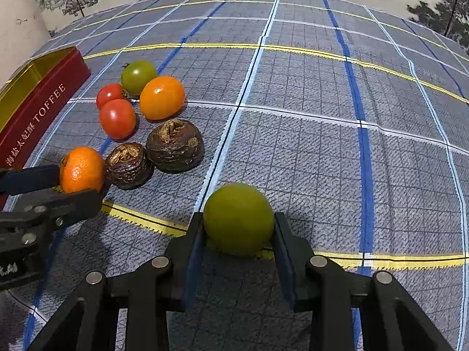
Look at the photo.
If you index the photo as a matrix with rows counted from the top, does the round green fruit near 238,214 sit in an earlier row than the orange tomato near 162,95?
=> no
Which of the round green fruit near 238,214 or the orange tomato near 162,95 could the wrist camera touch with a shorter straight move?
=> the round green fruit
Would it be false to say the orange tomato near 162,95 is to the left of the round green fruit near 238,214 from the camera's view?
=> no
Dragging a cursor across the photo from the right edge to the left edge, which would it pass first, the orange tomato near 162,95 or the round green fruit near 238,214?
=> the round green fruit
